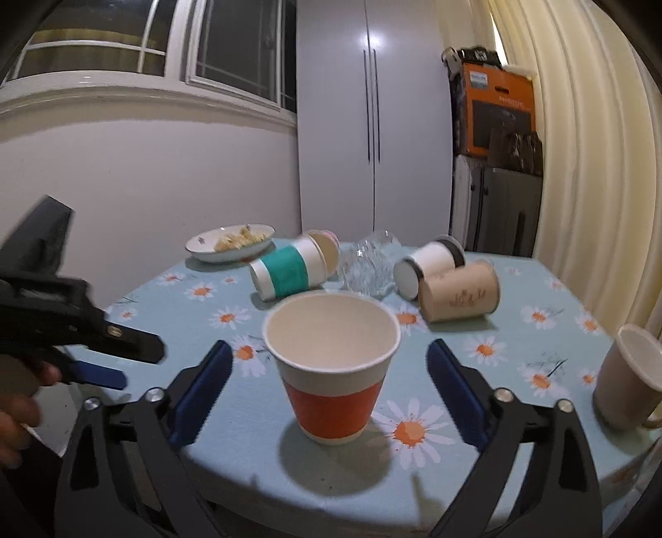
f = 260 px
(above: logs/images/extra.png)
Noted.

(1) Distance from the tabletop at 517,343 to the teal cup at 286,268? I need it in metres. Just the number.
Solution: 0.30
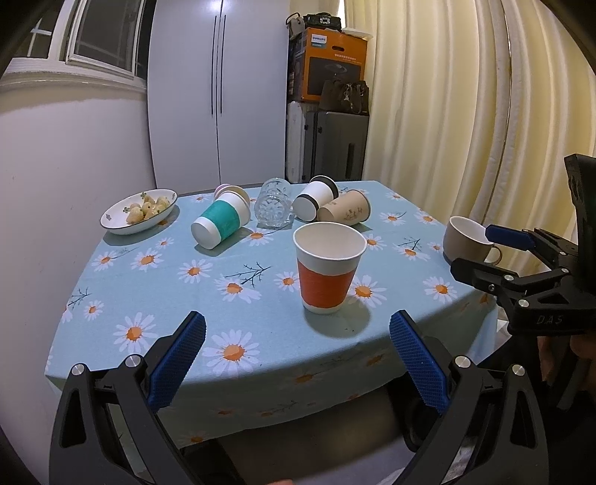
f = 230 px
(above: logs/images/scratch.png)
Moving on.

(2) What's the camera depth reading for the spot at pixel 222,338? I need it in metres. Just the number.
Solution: 0.23
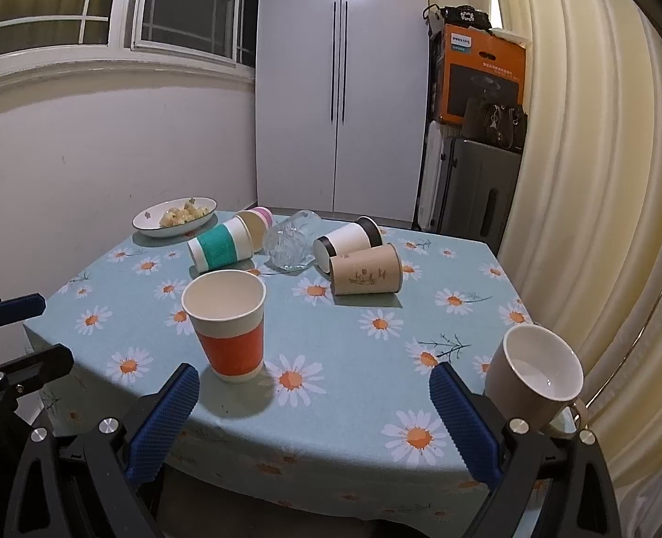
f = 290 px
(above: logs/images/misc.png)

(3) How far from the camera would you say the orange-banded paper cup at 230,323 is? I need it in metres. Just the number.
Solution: 0.20
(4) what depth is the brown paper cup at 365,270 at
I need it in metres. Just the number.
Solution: 0.36
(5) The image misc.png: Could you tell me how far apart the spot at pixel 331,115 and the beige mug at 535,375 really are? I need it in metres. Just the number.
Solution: 1.60
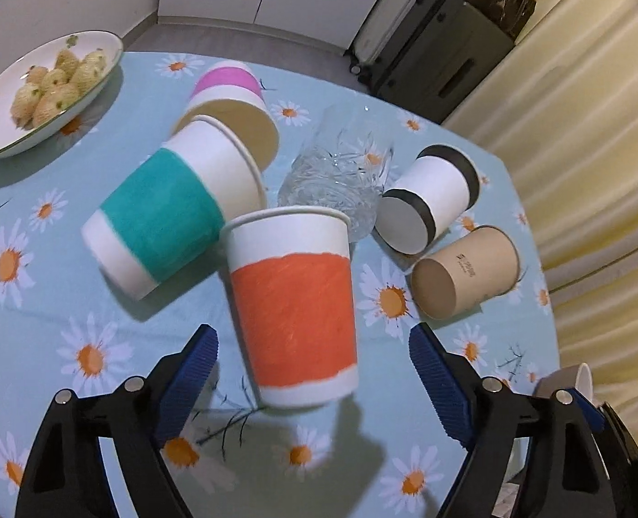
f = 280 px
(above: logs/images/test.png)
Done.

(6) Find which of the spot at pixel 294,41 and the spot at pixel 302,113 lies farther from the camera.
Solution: spot at pixel 294,41
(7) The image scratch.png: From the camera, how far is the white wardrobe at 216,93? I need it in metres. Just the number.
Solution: 1.23
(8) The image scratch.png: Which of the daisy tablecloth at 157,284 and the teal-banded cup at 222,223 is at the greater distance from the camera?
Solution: teal-banded cup
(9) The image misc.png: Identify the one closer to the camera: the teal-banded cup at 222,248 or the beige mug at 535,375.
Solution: beige mug
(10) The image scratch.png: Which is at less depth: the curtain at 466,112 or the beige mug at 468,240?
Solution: beige mug
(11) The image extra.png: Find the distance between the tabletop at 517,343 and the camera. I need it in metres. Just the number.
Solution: 0.22
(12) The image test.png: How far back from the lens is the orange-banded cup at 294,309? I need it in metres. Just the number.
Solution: 0.12
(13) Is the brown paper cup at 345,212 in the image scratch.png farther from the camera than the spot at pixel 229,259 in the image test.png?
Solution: Yes
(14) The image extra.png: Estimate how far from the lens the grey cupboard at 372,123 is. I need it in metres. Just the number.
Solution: 1.35
